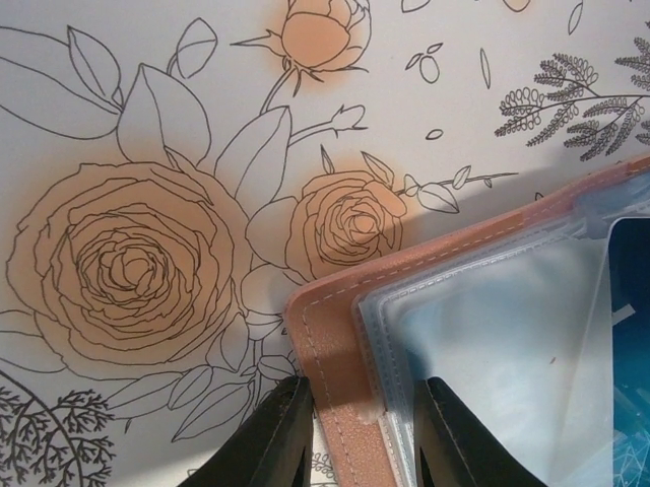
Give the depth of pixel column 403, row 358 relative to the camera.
It's roughly 95 millimeters from the lens.

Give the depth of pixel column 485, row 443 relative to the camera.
It's roughly 61 millimeters from the lens.

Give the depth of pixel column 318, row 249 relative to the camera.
It's roughly 92 millimeters from the lens.

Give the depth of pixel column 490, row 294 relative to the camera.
It's roughly 98 millimeters from the lens.

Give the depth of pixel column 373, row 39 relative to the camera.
It's roughly 86 millimeters from the lens.

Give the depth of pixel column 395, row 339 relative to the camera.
It's roughly 94 millimeters from the lens.

